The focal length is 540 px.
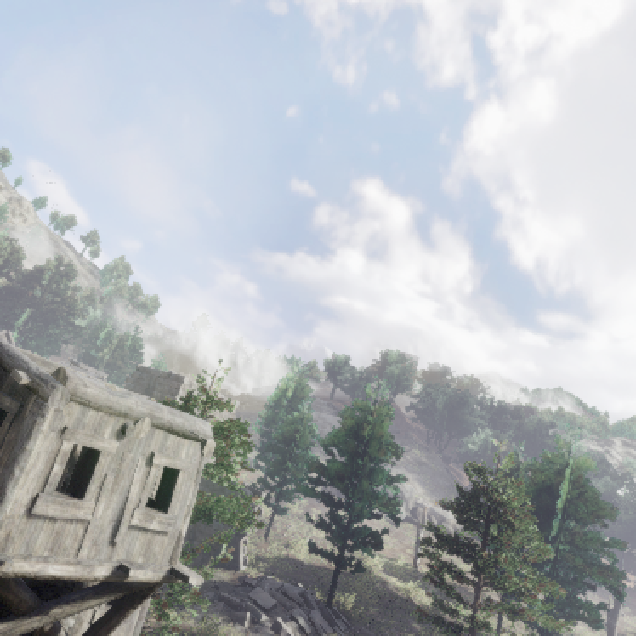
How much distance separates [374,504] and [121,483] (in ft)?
61.2

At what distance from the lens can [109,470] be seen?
11.2 metres

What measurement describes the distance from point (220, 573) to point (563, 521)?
18.2m

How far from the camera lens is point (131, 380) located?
34882 mm

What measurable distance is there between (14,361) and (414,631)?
91.5 feet

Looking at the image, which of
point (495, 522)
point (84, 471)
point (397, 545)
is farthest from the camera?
point (397, 545)

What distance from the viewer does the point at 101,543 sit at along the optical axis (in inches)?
437

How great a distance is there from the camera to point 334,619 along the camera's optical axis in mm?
28273

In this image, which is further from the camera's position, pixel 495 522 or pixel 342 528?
pixel 342 528

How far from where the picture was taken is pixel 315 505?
5282 cm

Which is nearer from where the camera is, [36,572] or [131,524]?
[36,572]

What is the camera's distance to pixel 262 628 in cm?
2573

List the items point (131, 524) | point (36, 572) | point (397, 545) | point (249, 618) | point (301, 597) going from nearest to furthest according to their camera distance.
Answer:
point (36, 572) → point (131, 524) → point (249, 618) → point (301, 597) → point (397, 545)

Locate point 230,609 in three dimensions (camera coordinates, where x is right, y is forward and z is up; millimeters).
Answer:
(-4081, 26884, -12954)

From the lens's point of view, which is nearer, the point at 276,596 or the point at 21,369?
the point at 21,369

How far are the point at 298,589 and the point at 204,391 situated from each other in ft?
47.2

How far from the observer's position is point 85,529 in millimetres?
10811

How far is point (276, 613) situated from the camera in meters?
27.0

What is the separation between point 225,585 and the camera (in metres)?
28.2

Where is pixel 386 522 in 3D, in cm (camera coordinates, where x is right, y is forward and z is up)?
(645, 5669, -1927)

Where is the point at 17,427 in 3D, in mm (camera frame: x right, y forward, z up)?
(-5374, 9878, -1899)

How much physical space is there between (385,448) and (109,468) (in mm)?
19644

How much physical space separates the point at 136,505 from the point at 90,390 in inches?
114
